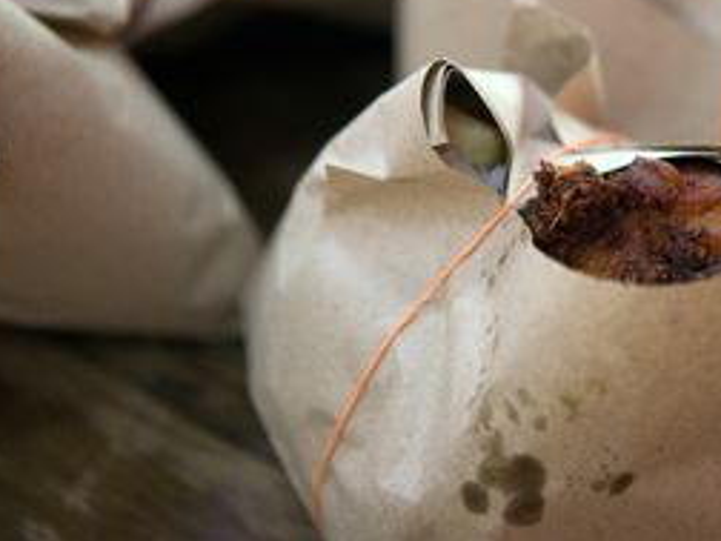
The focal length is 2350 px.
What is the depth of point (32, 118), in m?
0.475
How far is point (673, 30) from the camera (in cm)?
49.8
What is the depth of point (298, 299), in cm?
46.3
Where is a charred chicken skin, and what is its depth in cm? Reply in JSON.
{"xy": [653, 221], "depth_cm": 42.4}
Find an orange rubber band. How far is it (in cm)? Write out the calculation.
Pixel: (410, 319)
Edge pixels: (313, 519), (599, 133)
Span in the image = √((599 − 313)² + (519 − 133)²) = 480 px
Physical span ≈ 9.0 cm
Depth = focal length × physical span ÷ span in the image = 2350 × 9.0 ÷ 480 = 44.1 cm
